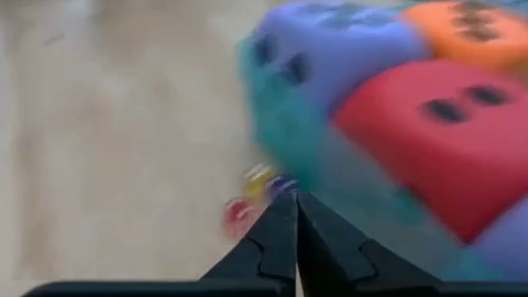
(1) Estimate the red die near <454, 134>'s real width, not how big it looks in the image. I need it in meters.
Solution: 0.076 meters
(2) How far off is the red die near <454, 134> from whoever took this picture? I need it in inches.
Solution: 5.2 inches
